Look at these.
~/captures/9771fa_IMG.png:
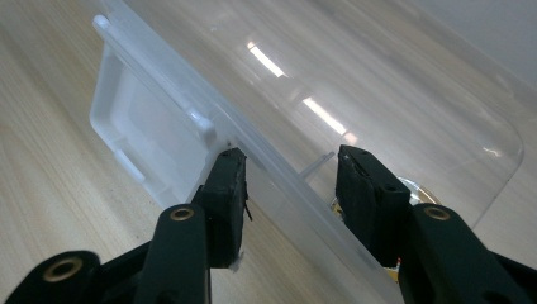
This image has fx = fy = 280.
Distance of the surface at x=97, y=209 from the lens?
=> The surface at x=97, y=209 sits 0.171 meters from the camera.
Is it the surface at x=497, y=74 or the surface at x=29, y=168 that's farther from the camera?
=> Between the surface at x=497, y=74 and the surface at x=29, y=168, the one lying at greater depth is the surface at x=497, y=74.
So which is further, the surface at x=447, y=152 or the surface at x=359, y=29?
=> Between the surface at x=447, y=152 and the surface at x=359, y=29, the one lying at greater depth is the surface at x=359, y=29.
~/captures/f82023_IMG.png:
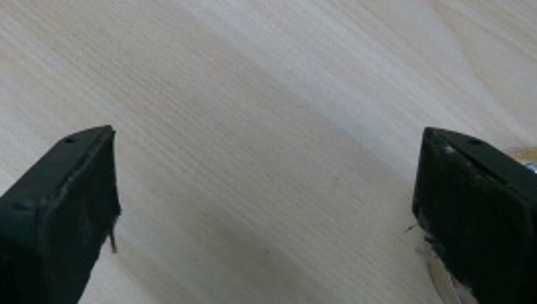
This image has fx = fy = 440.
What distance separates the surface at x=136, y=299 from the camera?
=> The camera sees the surface at x=136, y=299 at a depth of 0.149 meters.
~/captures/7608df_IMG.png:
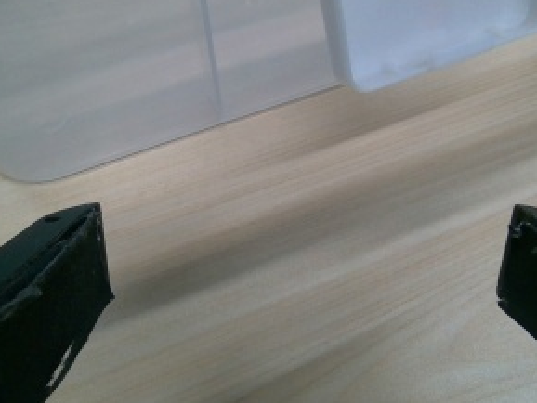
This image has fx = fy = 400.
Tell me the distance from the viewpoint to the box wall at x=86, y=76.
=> From where the picture was taken, the box wall at x=86, y=76 is about 0.143 meters away.
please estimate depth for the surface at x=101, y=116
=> The surface at x=101, y=116 lies at roughly 0.158 meters from the camera.
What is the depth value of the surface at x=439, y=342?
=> The distance from the camera to the surface at x=439, y=342 is 0.133 meters.
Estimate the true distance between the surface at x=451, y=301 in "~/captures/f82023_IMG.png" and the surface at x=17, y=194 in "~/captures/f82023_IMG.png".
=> The surface at x=17, y=194 in "~/captures/f82023_IMG.png" lies at a distance from the surface at x=451, y=301 in "~/captures/f82023_IMG.png" of about 0.151 meters.
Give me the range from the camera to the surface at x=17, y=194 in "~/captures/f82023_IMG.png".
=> The surface at x=17, y=194 in "~/captures/f82023_IMG.png" appears at a camera distance of 0.066 meters.
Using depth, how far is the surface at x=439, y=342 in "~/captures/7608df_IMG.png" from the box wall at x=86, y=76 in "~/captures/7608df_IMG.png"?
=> distance from the surface at x=439, y=342 in "~/captures/7608df_IMG.png" to the box wall at x=86, y=76 in "~/captures/7608df_IMG.png" is roughly 0.152 meters
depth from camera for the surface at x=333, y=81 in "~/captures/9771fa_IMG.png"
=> The distance from the camera to the surface at x=333, y=81 in "~/captures/9771fa_IMG.png" comes out to 0.209 meters.
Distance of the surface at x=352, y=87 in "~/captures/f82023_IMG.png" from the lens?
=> Measured from the camera, the surface at x=352, y=87 in "~/captures/f82023_IMG.png" is 0.173 meters away.
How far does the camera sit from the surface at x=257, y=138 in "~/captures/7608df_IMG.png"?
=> From the lens, the surface at x=257, y=138 in "~/captures/7608df_IMG.png" is about 0.164 meters away.
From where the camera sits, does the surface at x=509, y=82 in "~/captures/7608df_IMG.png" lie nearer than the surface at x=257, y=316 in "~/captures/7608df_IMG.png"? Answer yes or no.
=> No.
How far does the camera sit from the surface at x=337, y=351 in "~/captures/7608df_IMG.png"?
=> From where the picture was taken, the surface at x=337, y=351 in "~/captures/7608df_IMG.png" is about 0.132 meters away.
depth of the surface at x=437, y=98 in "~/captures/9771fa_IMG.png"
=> The image puts the surface at x=437, y=98 in "~/captures/9771fa_IMG.png" at a depth of 0.207 meters.
